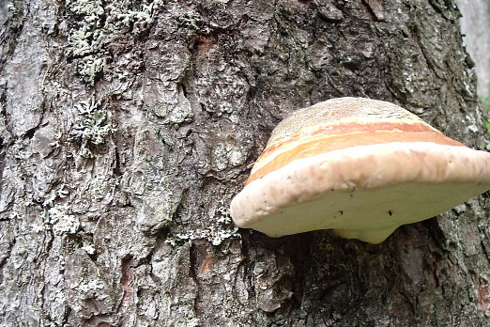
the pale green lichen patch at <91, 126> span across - 1.2 inches
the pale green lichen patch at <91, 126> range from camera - 17.2 inches
